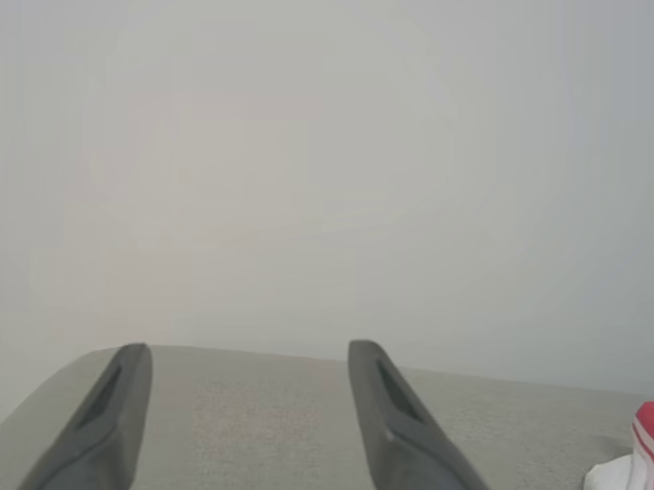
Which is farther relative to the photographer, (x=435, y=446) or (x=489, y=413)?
(x=489, y=413)

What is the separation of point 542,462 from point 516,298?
1.216 feet

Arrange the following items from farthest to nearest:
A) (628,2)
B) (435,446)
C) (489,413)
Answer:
1. (628,2)
2. (489,413)
3. (435,446)

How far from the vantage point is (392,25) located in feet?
2.04

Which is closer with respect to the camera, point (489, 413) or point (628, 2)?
point (489, 413)

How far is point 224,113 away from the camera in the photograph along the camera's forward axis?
0.64 metres

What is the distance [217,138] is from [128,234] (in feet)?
0.62

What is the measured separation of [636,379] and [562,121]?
1.341 feet

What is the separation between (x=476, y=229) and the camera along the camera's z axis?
0.71 m

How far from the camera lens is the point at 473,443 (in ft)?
1.34

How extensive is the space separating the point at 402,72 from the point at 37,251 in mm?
563

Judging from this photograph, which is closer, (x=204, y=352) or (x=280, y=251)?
(x=204, y=352)

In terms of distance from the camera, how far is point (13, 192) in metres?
0.66

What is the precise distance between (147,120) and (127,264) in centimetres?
21.0

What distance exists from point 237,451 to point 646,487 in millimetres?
283

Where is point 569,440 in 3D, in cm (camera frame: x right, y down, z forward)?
(19.9, 16.2, 42.9)

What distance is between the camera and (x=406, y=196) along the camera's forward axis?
2.256 ft

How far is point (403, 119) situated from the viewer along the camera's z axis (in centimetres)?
65.5

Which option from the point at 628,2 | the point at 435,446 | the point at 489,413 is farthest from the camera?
the point at 628,2

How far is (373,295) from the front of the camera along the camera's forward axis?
72.9cm

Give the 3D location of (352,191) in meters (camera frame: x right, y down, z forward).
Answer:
(0.031, -0.071, 0.682)

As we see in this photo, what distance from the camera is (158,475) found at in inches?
13.14

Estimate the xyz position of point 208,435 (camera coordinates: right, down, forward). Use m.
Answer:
(-0.095, 0.153, 0.381)
